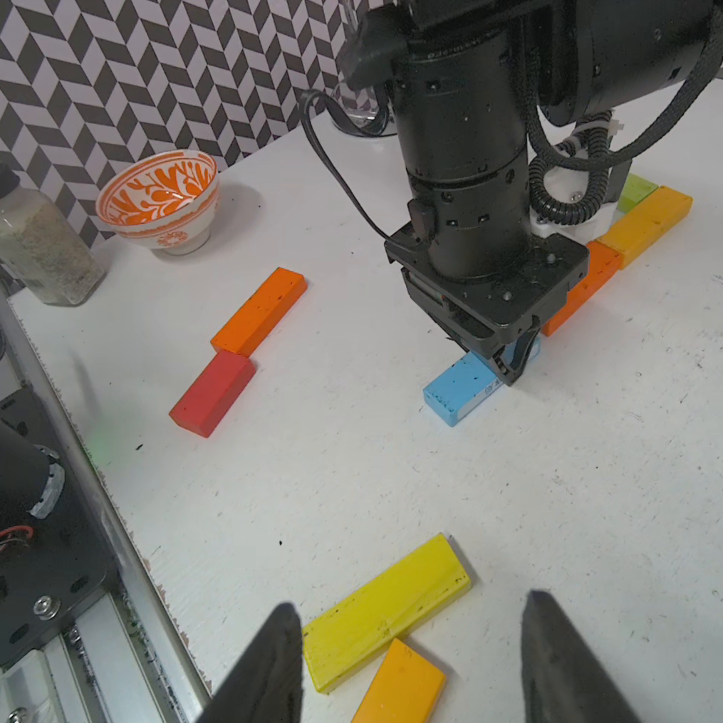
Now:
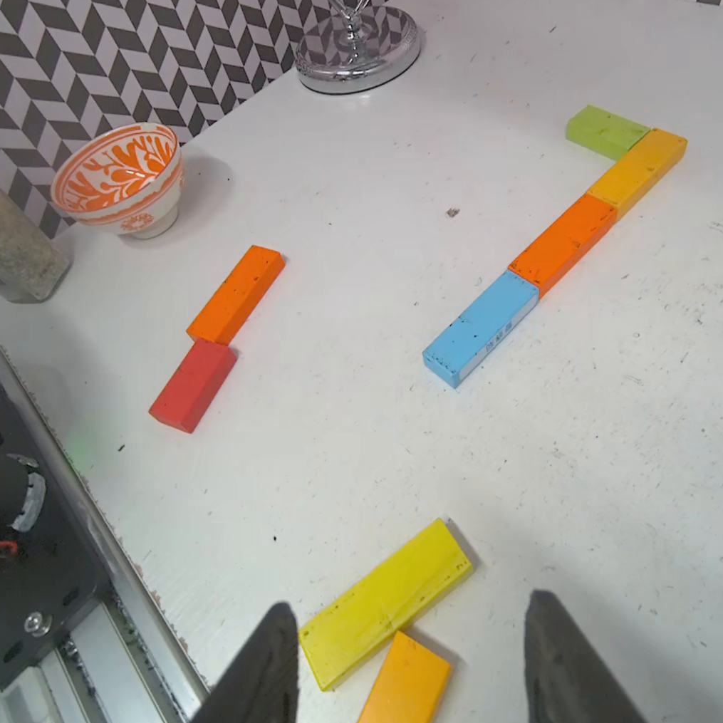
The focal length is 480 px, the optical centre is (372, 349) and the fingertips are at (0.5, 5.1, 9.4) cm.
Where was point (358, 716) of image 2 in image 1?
[351, 721]
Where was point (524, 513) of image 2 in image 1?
[523, 535]
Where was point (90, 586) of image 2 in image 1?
[99, 576]
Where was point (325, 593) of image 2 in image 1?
[326, 598]
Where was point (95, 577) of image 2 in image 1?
[104, 567]
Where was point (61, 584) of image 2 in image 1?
[71, 571]
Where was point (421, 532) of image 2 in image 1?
[422, 545]
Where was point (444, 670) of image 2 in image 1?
[438, 680]
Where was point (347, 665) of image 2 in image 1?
[343, 669]
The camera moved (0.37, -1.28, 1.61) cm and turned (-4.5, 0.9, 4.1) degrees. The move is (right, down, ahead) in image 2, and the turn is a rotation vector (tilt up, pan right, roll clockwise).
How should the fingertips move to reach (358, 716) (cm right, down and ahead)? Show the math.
Same point in image 1: (351, 721)
Lens distortion: small
With the camera's turn undone = (351, 721) rotated by (4.5, -0.9, -4.1) degrees = (369, 665)
Parallax in y = 665 - 716 = -51 px
Pixels from centre = 665 - 349 = 316 px
Depth = (focal length * move down - pixels from centre * move ahead) / parallax = (480 * (-1.28) - 316 * 1.61) / (-51) = (-614.4 - 508.76) / (-51) = -1123.16 / (-51) = 22.0 cm
Right of the camera ~ -0.7 cm
Down from the camera ~ 15.7 cm
From the fingertips = (right, down, depth) - fingertips = (-0.7, 15.7, 22.0) - (0.5, 5.1, 9.4) = (-1.2, 10.6, 12.6) cm
Would the fingertips close on that exact spot? no
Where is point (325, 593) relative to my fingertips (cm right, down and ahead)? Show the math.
Same point in image 1: (326, 598)
Lens distortion: small
With the camera's turn undone = (326, 598) rotated by (4.5, -0.9, -4.1) degrees = (336, 555)
Parallax in y = 555 - 593 = -38 px
Pixels from centre = 555 - 349 = 206 px
Depth = (focal length * move down - pixels from centre * move ahead) / parallax = (480 * (-1.28) - 206 * 1.61) / (-38) = (-614.4 - 331.66) / (-38) = -946.06 / (-38) = 24.9 cm
Right of the camera ~ -2.5 cm
Down from the camera ~ 11.8 cm
From the fingertips = (right, down, depth) - fingertips = (-2.5, 11.8, 24.9) - (0.5, 5.1, 9.4) = (-3.0, 6.7, 15.5) cm
Would the fingertips close on that exact spot? no
